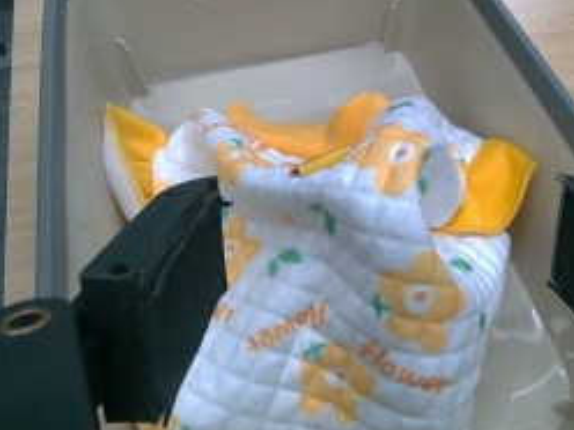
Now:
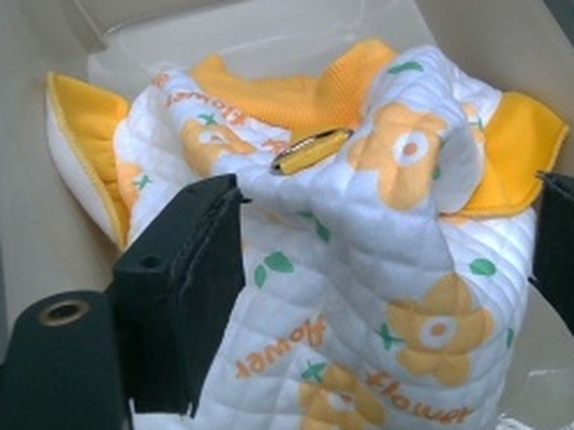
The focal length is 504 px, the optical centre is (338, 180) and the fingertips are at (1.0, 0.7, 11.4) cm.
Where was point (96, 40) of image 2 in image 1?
[141, 87]
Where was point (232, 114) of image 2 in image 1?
[257, 142]
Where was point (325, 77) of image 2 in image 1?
[335, 116]
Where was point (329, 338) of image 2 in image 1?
[330, 318]
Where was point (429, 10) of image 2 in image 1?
[424, 76]
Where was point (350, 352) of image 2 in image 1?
[347, 327]
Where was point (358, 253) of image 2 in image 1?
[357, 233]
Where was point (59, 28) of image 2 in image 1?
[114, 74]
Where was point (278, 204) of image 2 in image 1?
[295, 199]
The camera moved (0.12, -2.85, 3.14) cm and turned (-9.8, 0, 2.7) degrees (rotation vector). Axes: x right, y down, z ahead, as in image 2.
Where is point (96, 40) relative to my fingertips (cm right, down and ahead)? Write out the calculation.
Match in image 1: (141, 87)
Lens distortion: small
Without the rotation = (141, 87) rotated by (9.8, 0, -2.7) degrees = (125, 4)
Shift in y = 4 - 40 = -36 px
Pixels from centre = 4 - 180 = -176 px
Depth = (focal length · move down - pixels from centre · move ahead) / shift = (504 · (-2.85) - (-176) · 3.14) / (-36) = (-1436.4 - (-552.64)) / (-36) = -883.76 / (-36) = 24.5 cm
Right of the camera = (x - centre x) · depth / focal length = (96 - 338) · 24.5 / 504 = -11.8 cm
Down from the camera = (y - centre y) · depth / focal length = (40 - 180) · 24.5 / 504 = -6.8 cm
Offset = (right, down, depth) - fingertips = (-11.8, -6.8, 24.5) - (1.0, 0.7, 11.4) = (-12.8, -7.5, 13.1) cm
If I closed now, would that point be between the fingertips? no
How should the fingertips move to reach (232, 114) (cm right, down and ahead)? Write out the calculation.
Match in image 1: (257, 142)
Lens distortion: small
Without the rotation = (257, 142) rotated by (9.8, 0, -2.7) degrees = (251, 57)
Shift in y = 57 - 114 = -57 px
Pixels from centre = 57 - 180 = -123 px
Depth = (focal length · move down - pixels from centre · move ahead) / shift = (504 · (-2.85) - (-123) · 3.14) / (-57) = (-1436.4 - (-386.22)) / (-57) = -1050.18 / (-57) = 18.4 cm
Right of the camera = (x - centre x) · depth / focal length = (232 - 338) · 18.4 / 504 = -3.9 cm
Down from the camera = (y - centre y) · depth / focal length = (114 - 180) · 18.4 / 504 = -2.4 cm
Offset = (right, down, depth) - fingertips = (-3.9, -2.4, 18.4) - (1.0, 0.7, 11.4) = (-4.9, -3.1, 7.0) cm
If I closed now, would that point be between the fingertips? no
